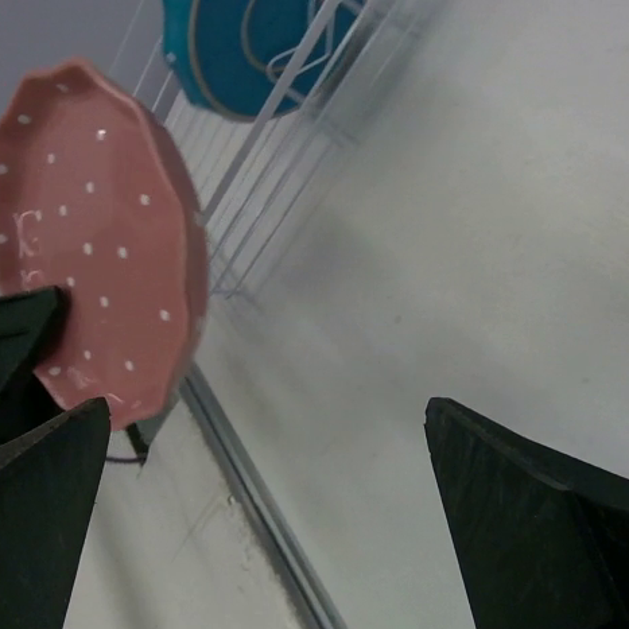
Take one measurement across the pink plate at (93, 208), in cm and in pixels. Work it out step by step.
Physical span ≈ 18.6 cm
Opposite edges: (61, 66), (134, 419)
Span in pixels = sqrt((134 - 61)^2 + (419 - 66)^2) = 360 px
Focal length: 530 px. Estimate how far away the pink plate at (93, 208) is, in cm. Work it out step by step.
Distance from the camera = focal length * physical span / span in pixels = 530 * 18.6 / 360 = 27.4 cm
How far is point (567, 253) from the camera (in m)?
0.338
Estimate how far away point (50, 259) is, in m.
0.322
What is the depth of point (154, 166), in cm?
24.3
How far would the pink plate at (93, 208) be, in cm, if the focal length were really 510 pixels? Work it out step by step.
Distance from the camera = focal length * physical span / span in pixels = 510 * 18.6 / 360 = 26.4 cm
